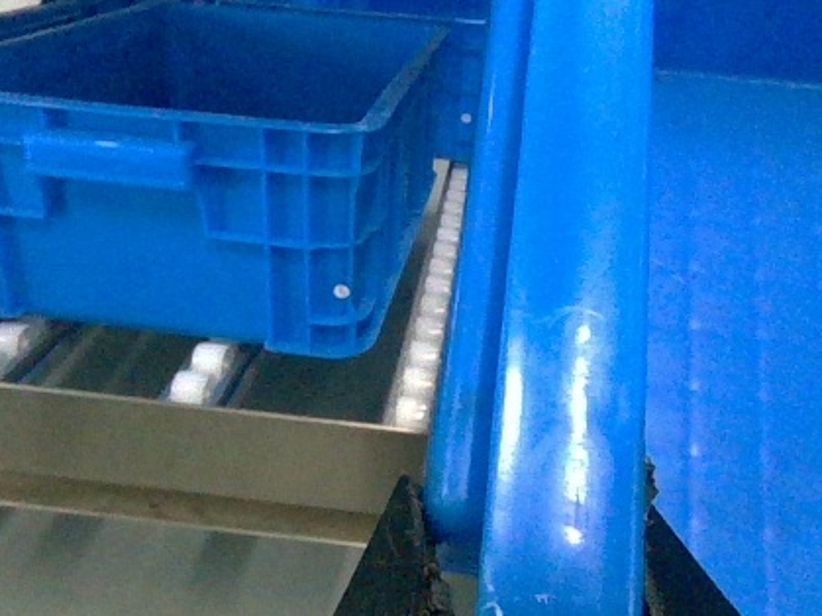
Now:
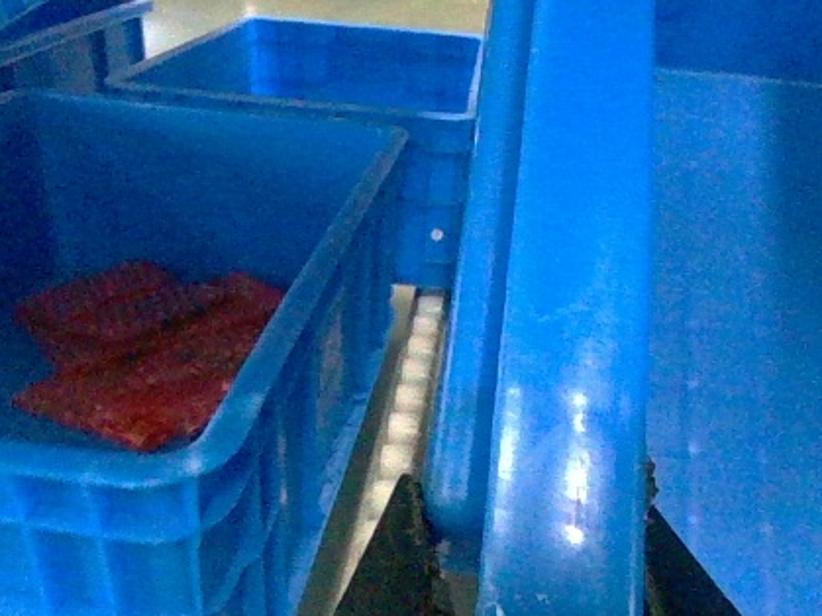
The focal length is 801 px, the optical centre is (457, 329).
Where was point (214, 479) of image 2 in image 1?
[369, 146]
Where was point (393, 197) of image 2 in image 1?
[437, 75]
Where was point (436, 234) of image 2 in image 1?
[465, 118]
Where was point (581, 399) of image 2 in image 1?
moved
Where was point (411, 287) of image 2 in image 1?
[446, 161]
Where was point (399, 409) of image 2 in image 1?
[441, 226]
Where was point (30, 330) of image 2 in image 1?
hidden
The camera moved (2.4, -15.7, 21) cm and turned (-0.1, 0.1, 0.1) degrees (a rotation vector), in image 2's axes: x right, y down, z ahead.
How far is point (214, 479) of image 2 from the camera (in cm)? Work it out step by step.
Same point in image 1: (369, 146)
Lens distortion: small
Corrected for the turn = (369, 146) rotated by (0.1, -0.1, -0.1) degrees = (367, 145)
Shift in y = 145 - 479 = -334 px
Pixels from centre = 145 - 329 = -184 px
Depth = (focal length * move down - pixels from centre * move ahead) / shift = (801 * (-15.7) - (-184) * 21) / (-334) = (-12575.7 - (-3864)) / (-334) = -8711.7 / (-334) = 26.1 cm
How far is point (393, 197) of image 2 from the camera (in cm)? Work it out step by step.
Same point in image 1: (437, 75)
Lens distortion: small
Corrected for the turn = (437, 75) rotated by (0.1, -0.1, -0.1) degrees = (435, 73)
Shift in y = 73 - 197 = -124 px
Pixels from centre = 73 - 329 = -256 px
Depth = (focal length * move down - pixels from centre * move ahead) / shift = (801 * (-15.7) - (-256) * 21) / (-124) = (-12575.7 - (-5376)) / (-124) = -7199.7 / (-124) = 58.1 cm
